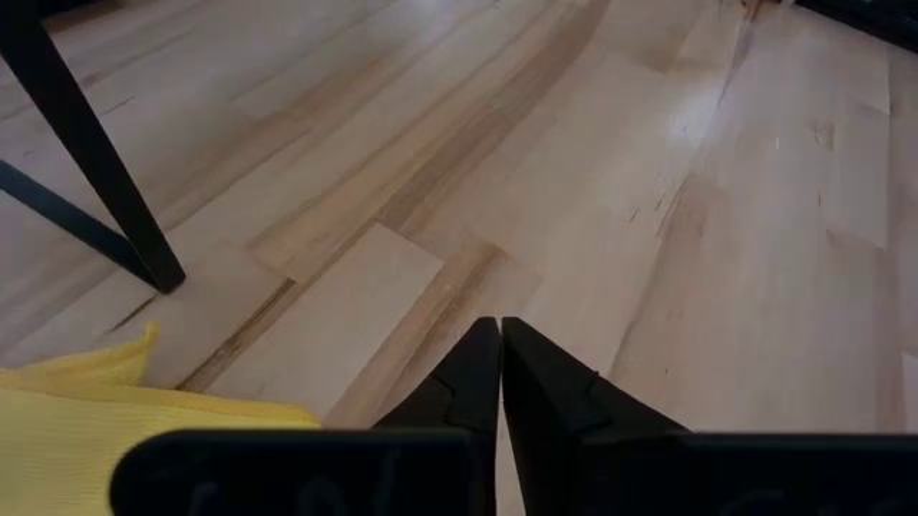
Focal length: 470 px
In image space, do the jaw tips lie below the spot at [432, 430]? no
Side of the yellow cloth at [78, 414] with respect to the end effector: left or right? left
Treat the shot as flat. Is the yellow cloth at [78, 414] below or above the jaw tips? below
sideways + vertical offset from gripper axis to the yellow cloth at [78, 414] 13.0 centimetres left / 3.9 centimetres down
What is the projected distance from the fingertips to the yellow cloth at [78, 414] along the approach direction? roughly 2.2 centimetres
